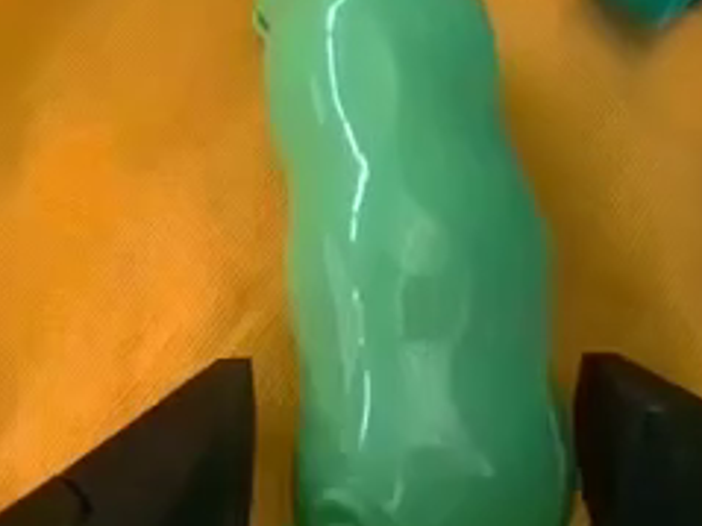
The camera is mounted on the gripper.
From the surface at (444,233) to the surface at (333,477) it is 2.6 cm.
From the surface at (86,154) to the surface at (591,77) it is 6.9 cm.
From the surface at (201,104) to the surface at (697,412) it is 7.4 cm.
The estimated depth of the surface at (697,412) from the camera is 9.1 cm.
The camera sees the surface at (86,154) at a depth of 12.5 cm.
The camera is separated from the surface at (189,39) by 13.1 cm.
